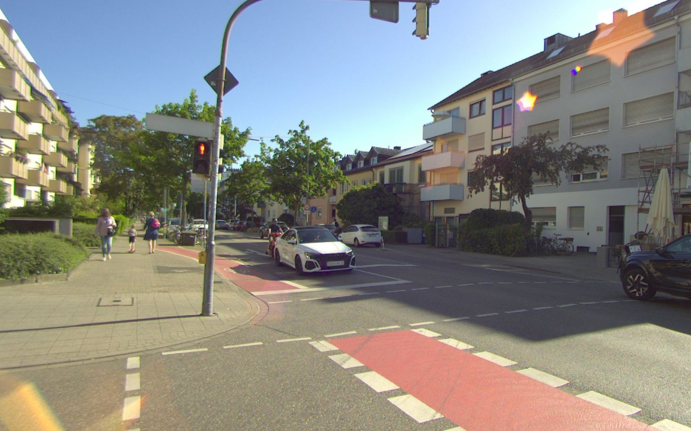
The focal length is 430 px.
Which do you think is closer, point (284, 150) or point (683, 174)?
point (683, 174)

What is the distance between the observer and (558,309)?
7.49 meters

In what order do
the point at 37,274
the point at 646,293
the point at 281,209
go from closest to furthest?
the point at 646,293 < the point at 37,274 < the point at 281,209

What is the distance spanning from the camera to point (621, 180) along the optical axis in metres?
23.4

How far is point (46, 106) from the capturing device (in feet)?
132

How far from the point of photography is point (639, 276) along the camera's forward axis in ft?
29.7

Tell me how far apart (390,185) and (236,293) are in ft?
121

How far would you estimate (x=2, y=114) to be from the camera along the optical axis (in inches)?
1142

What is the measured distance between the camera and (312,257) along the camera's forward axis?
13126 mm

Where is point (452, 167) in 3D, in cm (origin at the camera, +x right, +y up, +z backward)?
(945, 407, -3725)

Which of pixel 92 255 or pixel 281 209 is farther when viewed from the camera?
pixel 281 209

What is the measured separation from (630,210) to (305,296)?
21.9 meters

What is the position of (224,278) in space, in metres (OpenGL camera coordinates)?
(-3.14, -1.59, -11.38)

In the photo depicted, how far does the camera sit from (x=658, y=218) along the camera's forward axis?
17.4m

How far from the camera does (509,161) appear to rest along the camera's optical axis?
2083 centimetres

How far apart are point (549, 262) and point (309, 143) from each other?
96.2ft

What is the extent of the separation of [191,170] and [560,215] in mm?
25591

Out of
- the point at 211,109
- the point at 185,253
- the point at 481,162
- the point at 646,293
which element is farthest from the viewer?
the point at 481,162

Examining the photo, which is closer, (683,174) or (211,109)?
(211,109)

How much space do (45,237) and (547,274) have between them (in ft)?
48.3

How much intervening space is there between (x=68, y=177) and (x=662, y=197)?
66.5 meters

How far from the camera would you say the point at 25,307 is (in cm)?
720

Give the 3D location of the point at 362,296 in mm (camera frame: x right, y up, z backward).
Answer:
(366, -1627, -8951)
